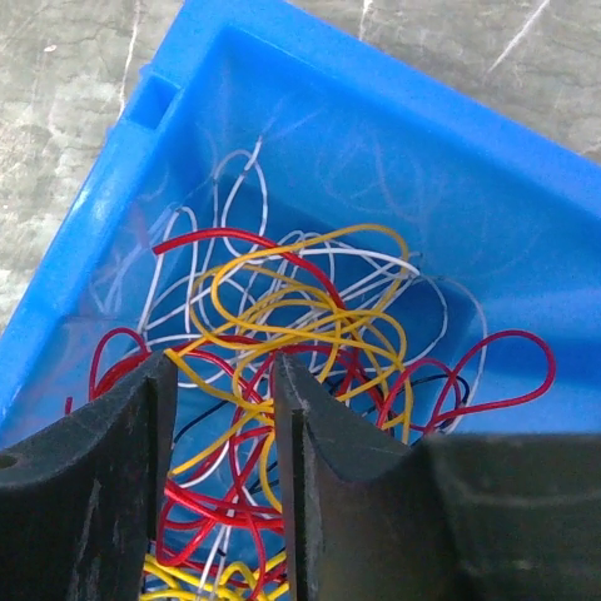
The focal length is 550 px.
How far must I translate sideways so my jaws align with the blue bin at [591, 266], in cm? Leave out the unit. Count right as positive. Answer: +10.1
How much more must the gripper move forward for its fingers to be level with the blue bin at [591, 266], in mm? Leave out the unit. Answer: 21
